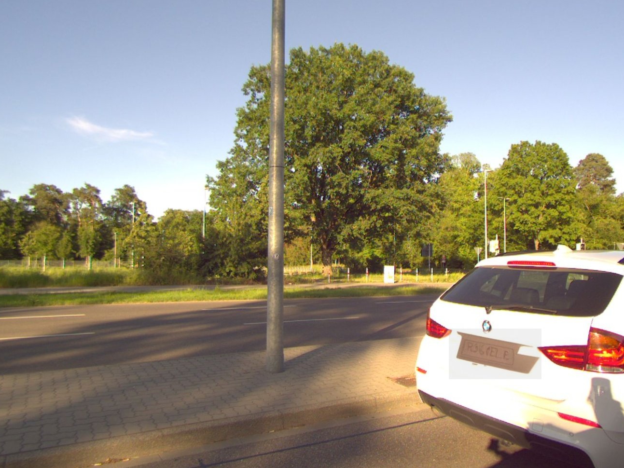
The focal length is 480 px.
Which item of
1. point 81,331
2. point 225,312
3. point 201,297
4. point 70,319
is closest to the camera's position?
point 81,331

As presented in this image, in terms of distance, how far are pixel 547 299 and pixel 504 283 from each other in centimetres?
32

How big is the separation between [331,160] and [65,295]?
81.9ft

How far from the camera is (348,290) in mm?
20315

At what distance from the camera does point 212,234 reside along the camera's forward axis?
26.7 m

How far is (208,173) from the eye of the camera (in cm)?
4456

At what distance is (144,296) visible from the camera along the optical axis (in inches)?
632

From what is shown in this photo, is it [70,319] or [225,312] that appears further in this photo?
[225,312]

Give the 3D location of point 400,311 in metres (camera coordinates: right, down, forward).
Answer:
(0.64, 0.54, 3.39)

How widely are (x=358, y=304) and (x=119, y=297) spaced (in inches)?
311

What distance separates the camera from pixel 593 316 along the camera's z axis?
100 inches

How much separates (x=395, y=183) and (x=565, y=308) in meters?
38.3

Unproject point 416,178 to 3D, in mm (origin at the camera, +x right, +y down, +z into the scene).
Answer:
(8516, -4295, 38594)

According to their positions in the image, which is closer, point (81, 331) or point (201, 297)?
point (81, 331)

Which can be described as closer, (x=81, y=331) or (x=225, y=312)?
(x=81, y=331)

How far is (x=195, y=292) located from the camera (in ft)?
56.8

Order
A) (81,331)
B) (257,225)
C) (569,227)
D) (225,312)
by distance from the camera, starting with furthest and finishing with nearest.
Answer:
(569,227), (257,225), (225,312), (81,331)

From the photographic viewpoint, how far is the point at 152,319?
1038cm

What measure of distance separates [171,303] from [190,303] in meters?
0.56

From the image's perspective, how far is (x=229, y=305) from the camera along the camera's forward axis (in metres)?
13.4

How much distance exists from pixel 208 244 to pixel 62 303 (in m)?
12.8

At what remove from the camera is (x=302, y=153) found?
37.7 meters

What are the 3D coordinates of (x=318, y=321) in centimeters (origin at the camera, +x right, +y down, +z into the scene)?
(15, 182, 1027)
